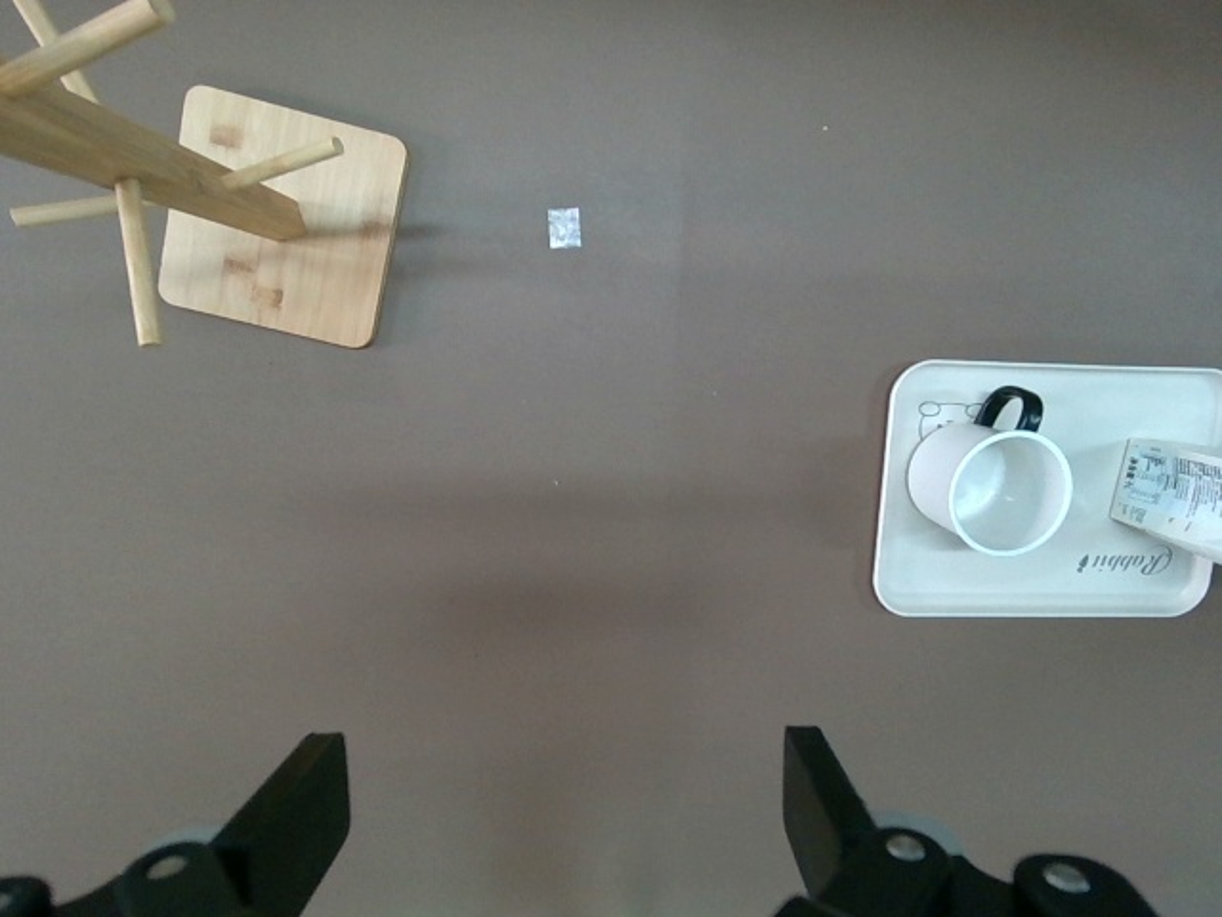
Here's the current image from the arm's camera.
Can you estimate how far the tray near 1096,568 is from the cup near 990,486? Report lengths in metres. 0.131 meters
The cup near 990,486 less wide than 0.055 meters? No
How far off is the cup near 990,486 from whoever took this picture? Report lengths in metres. 0.630 meters
